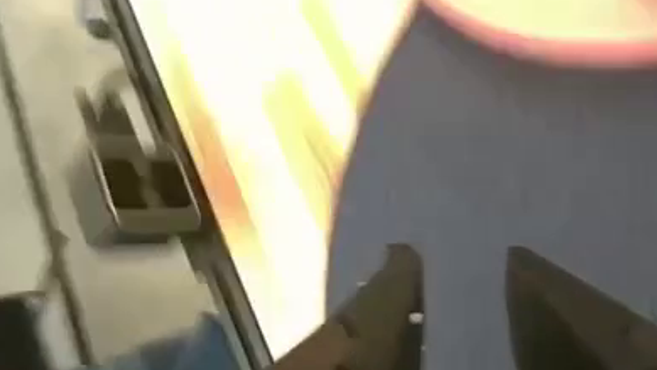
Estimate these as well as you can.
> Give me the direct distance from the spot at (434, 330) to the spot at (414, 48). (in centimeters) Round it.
12 cm.
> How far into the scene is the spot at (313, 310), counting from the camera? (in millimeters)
251 mm.
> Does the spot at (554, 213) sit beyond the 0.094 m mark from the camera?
Yes.
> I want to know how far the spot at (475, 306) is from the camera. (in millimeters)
203 mm.
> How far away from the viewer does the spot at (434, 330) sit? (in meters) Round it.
0.21 m.
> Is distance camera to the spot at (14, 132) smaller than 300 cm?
Yes.
